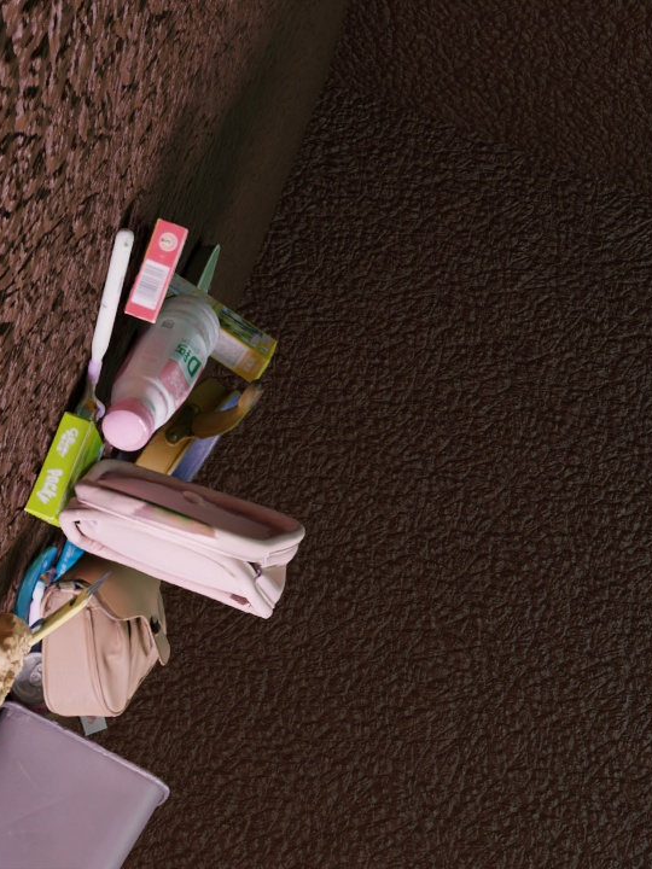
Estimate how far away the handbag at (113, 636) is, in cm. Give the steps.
Edge pixels: (102, 559), (104, 717)
Physical size parallel to the image plane: about 15.5 cm
Apparent size = sqrt((104 - 102)^2 + (717 - 559)^2) = 158 px
Focal length: about 1110 px
Depth = focal length * physical size / apparent size = 1110 * 15.5 / 158 = 108.9 cm
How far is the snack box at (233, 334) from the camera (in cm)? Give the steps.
Edge pixels: (167, 293), (270, 361)
Physical size parallel to the image plane: about 12.2 cm
Apparent size = sqrt((270 - 167)^2 + (361 - 293)^2) = 123 px
Depth = focal length * physical size / apparent size = 1110 * 12.2 / 123 = 110.1 cm
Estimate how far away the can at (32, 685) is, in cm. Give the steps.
Edge pixels: (32, 651), (38, 712)
Physical size parallel to the image plane: about 6.6 cm
Apparent size = sqrt((38 - 32)^2 + (712 - 651)^2) = 61 px
Depth = focal length * physical size / apparent size = 1110 * 6.6 / 61 = 120.1 cm
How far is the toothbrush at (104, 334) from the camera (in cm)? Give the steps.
Edge pixels: (130, 229), (88, 419)
Physical size parallel to the image plane: about 15.5 cm
Apparent size = sqrt((130 - 88)^2 + (419 - 229)^2) = 195 px
Depth = focal length * physical size / apparent size = 1110 * 15.5 / 195 = 88.2 cm
